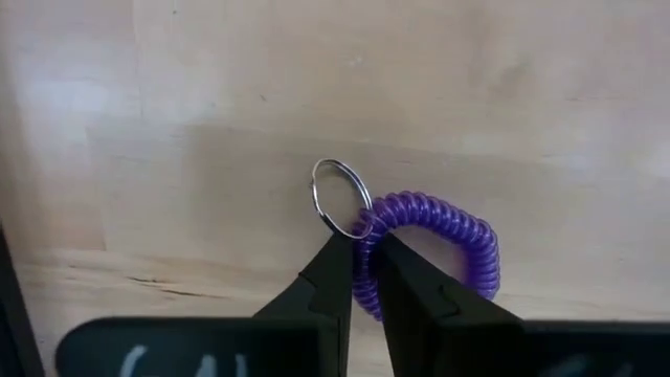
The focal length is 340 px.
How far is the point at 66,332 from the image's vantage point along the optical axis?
11.5 centimetres

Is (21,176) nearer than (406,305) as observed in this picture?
No

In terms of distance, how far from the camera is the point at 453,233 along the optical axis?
93mm

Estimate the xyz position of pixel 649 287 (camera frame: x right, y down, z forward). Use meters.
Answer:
(0.097, 0.030, 0.104)

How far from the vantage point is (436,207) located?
0.093 meters

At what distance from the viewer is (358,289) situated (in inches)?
3.88

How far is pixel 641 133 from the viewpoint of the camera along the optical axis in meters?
0.087

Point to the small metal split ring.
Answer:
(340,197)

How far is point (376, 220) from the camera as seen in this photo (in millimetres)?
91

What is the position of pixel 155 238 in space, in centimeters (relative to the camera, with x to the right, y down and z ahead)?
(-5.5, 1.4, 10.1)

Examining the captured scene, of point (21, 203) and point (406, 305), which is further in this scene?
point (21, 203)

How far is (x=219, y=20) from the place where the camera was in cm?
8.0

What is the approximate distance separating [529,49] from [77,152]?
120mm

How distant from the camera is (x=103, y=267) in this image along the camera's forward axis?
106mm

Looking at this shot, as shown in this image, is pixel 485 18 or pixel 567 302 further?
pixel 567 302

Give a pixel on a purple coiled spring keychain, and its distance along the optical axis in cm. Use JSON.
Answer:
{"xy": [429, 246], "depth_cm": 9.8}

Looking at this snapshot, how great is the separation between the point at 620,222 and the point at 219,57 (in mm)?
119

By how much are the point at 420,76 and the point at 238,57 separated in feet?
0.148

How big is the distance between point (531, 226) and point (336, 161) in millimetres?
59
